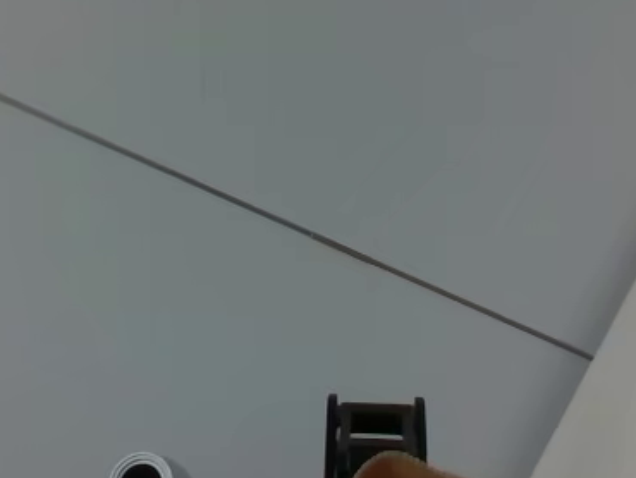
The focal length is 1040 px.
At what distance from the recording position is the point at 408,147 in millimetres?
728

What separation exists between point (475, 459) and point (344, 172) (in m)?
0.23

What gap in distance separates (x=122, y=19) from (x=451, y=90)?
0.23 meters

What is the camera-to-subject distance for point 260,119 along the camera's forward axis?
2.343 ft

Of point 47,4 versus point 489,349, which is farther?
point 489,349

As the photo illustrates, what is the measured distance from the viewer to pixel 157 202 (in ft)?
2.37

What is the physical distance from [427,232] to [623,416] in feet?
0.58

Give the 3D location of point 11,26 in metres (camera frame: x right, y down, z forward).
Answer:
(-0.205, -0.142, 0.683)

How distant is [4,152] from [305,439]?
0.30 m

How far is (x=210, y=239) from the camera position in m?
0.73

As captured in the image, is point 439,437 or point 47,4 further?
point 439,437

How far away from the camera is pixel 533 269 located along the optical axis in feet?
2.49

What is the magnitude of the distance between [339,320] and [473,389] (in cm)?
11.2

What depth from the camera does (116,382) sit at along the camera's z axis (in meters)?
0.75

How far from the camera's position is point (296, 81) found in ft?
2.33

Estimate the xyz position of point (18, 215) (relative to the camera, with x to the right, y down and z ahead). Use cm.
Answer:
(-20.9, -1.6, 71.2)

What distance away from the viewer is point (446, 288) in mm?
759

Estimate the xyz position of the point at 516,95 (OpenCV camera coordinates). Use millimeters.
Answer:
(135, -98, 724)

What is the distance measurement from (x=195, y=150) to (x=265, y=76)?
0.07 m

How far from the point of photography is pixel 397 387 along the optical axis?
770 mm
